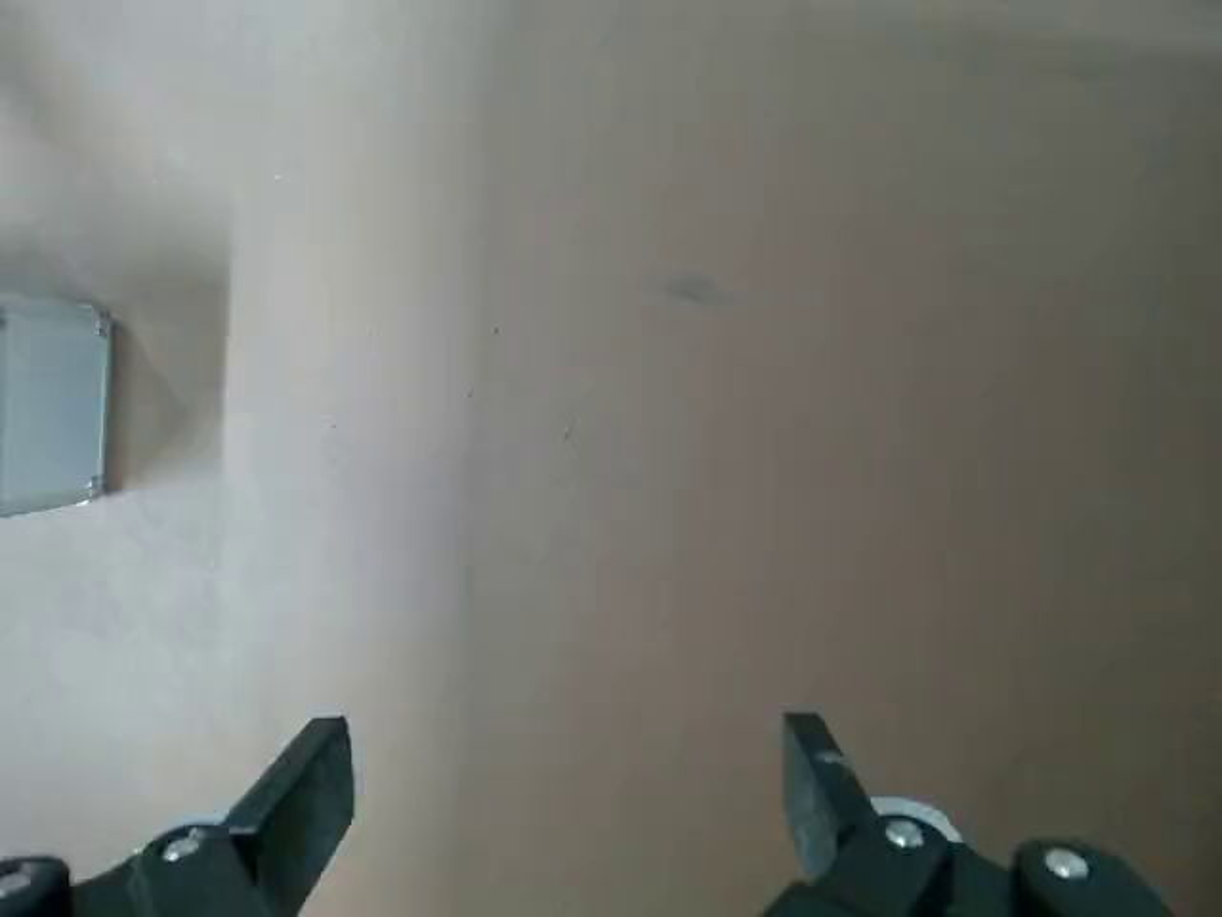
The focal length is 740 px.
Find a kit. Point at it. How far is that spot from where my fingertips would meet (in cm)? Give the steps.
Where the fingertips would meet: at (573, 720), depth ~ 15.6 cm
Kit: at (48, 405), depth ~ 53.9 cm
Ahead = object depth - fingertip depth = 53.9 - 15.6 = 38.3 cm
Right of the fingertips ~ -40.7 cm
Down from the fingertips ~ -9.6 cm
Total distance = sqrt(ahead**2 + right**2 + down**2) = sqrt(38.3**2 + (-40.7)**2 + (-9.6)**2) = 56.7 cm
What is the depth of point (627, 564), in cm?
61.3
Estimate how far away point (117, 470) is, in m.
0.615
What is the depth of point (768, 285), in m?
0.589
